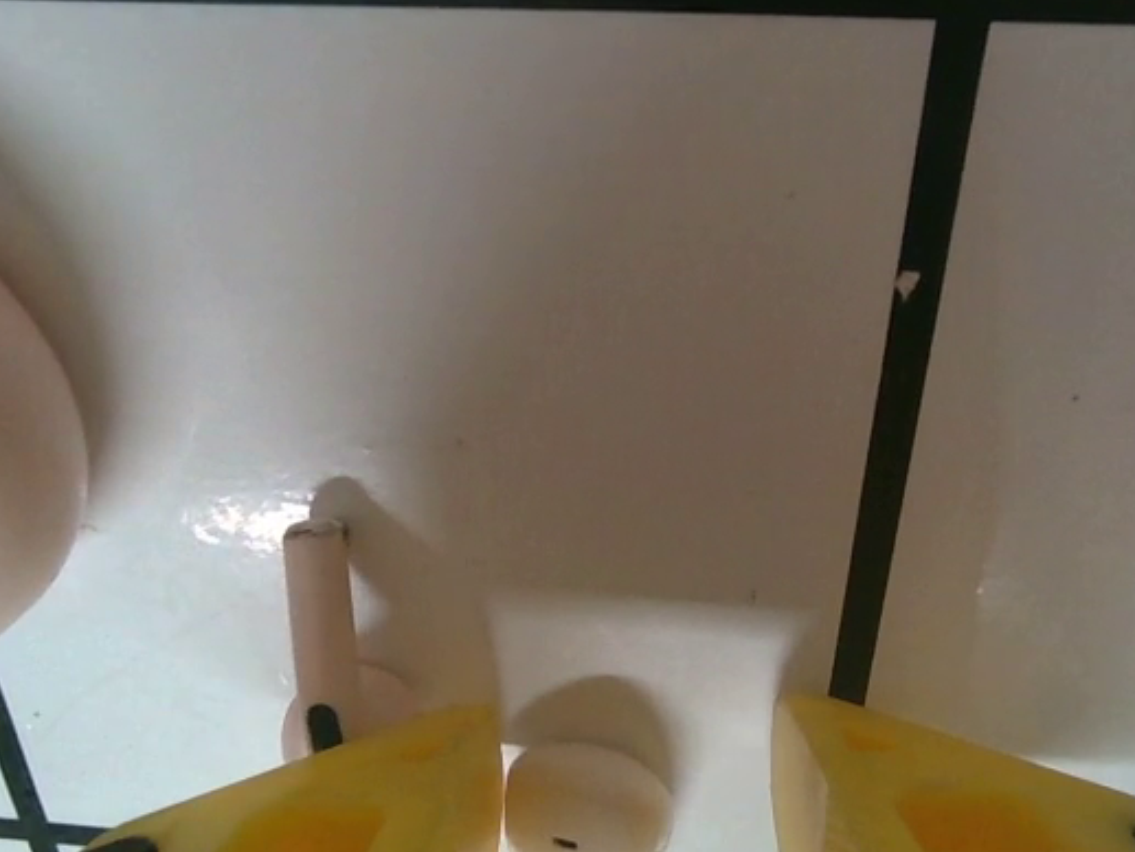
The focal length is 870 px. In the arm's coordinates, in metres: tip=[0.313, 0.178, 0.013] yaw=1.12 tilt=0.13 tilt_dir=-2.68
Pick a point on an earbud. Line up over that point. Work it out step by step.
Earbud: pixel (587, 811)
Where the gripper would land: (633, 746)
Offset right in the image: about -0.005 m
Offset up in the image: about -0.004 m
Image right, in the arm's axes = (cos(yaw), sin(yaw)) = (cos(1.12), sin(1.12)) = (0.436, 0.900)
Image up, in the arm's axes = (-sin(yaw), cos(yaw)) = (-0.900, 0.436)
Move = offset right * image right + offset up * image up = -0.005 * (0.436, 0.900) + (-0.004) * (-0.900, 0.436) = (0.001, -0.006) m
Target = tip + move = (0.313, 0.178) + (0.001, -0.006) = (0.314, 0.172) m
Distance to move = sqrt(0.001^2 + (-0.006)^2) = 0.006 m
Lined up before moving (within 0.02 m)? 0.006 < 0.02, so yes
